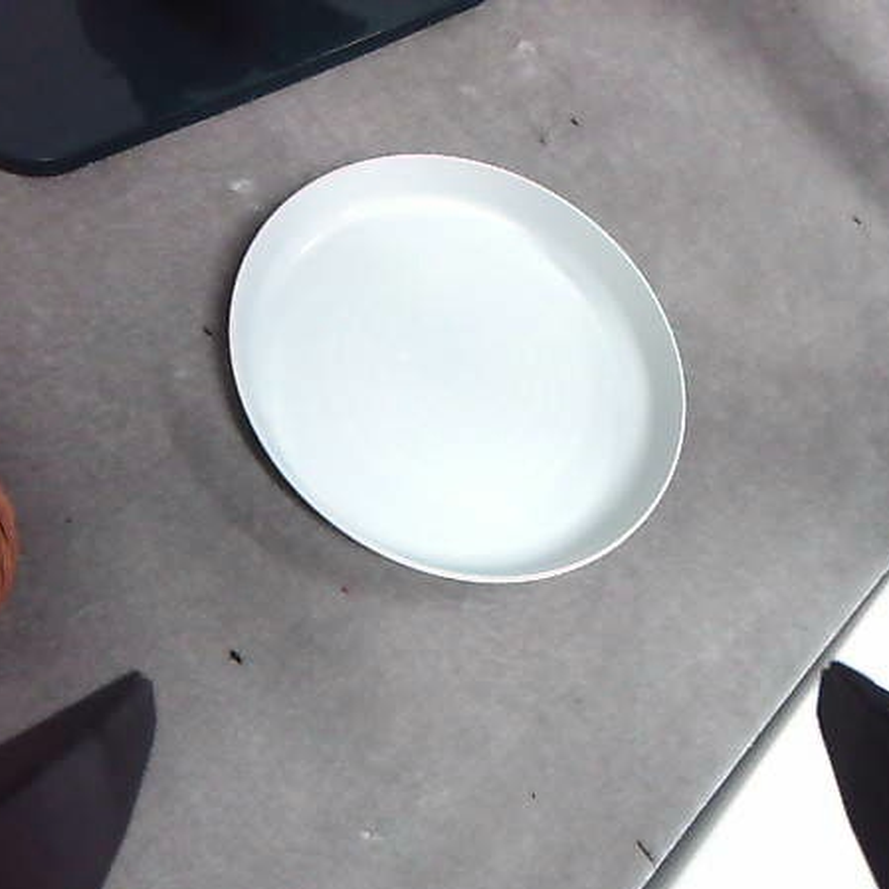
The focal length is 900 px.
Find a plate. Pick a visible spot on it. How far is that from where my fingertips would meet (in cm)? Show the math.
Where the fingertips would meet: pixel (497, 692), depth: about 12.3 cm
Plate: pixel (456, 361), depth: about 36.8 cm
Forward = object depth - fingertip depth = 36.8 - 12.3 = 24.5 cm
Right of the fingertips: about -1.5 cm
Down from the fingertips: about -7.7 cm
Straight-line distance = sqrt(forward^2 + right^2 + down^2) = sqrt(24.5^2 + (-1.5)^2 + (-7.7)^2) = 25.7 cm
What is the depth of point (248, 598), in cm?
30.9
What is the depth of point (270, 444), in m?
0.317
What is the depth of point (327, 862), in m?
0.287
